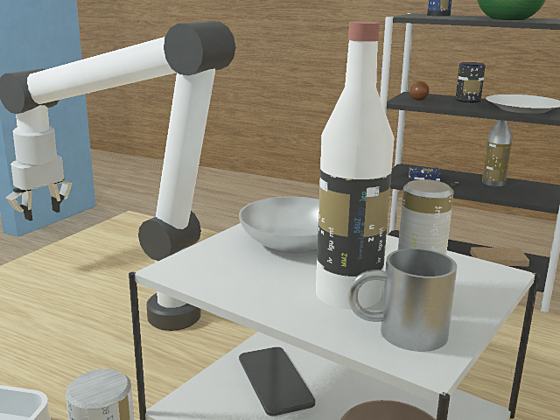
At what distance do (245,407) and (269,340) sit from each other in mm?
169

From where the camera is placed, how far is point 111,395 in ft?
2.335

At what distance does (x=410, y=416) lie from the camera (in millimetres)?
795

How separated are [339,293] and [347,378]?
278 millimetres

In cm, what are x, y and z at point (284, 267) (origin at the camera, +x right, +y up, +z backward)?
(0.6, -7.2, -78.5)

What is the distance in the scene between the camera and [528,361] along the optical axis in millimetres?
979

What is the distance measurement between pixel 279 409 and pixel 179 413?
0.438 feet

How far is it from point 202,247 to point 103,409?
24.2 cm

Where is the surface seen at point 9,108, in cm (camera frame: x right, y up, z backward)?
(-47.5, 17.7, -109.5)

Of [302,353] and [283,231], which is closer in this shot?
[283,231]

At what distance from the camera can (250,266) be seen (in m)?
0.786

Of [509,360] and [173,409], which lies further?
[509,360]

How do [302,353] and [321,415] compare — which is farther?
[302,353]

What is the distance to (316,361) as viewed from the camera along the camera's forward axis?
95.1 cm

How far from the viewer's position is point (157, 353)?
0.986 meters

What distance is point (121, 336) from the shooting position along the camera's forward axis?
103.0cm

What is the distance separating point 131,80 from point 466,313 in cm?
60.3

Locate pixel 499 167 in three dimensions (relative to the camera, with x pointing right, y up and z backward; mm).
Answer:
(653, 126, -1857)

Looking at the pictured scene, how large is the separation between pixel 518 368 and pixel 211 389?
0.419m

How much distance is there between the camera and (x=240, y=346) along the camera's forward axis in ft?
3.244

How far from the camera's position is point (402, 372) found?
579mm
